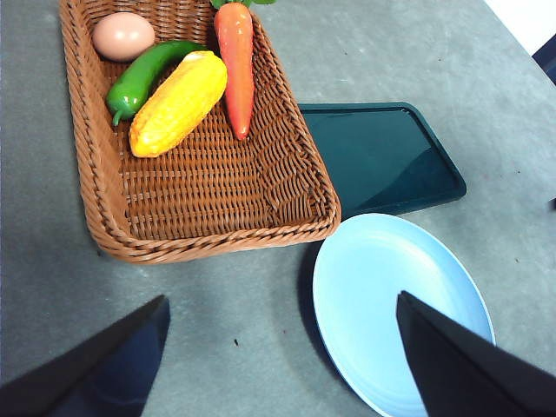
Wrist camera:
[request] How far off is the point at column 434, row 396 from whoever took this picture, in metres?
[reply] It's 0.098 metres away.
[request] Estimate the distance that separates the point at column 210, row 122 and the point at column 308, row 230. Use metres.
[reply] Estimated: 0.171 metres.
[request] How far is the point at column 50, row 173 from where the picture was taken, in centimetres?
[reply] Around 32.7 centimetres.
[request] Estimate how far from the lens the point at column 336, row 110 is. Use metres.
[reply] 0.516 metres, roughly.
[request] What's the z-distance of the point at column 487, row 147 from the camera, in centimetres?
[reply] It's 63.1 centimetres away.
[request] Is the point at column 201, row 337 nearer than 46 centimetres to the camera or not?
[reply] yes
